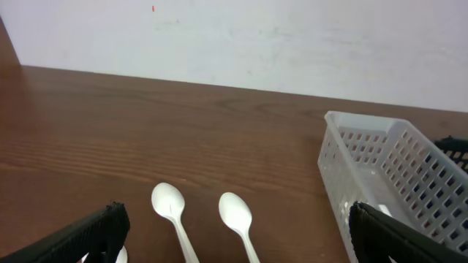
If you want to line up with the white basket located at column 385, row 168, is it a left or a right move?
right
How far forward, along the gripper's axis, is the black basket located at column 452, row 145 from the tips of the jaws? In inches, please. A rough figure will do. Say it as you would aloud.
nine inches
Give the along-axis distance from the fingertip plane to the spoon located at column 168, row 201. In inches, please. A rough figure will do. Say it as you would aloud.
six inches
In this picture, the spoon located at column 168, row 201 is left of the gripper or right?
left
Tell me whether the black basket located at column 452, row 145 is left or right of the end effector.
right
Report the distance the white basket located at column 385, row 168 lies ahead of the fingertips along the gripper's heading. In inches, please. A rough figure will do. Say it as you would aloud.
nine inches
